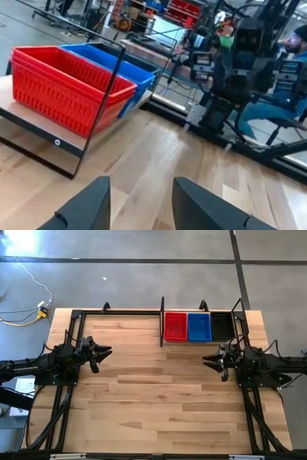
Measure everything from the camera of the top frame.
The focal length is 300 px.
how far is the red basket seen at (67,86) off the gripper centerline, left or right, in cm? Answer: To line the gripper up with the red basket seen at (67,86), it needs to move 7.6 cm to the left.
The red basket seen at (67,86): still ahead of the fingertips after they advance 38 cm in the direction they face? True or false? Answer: False.
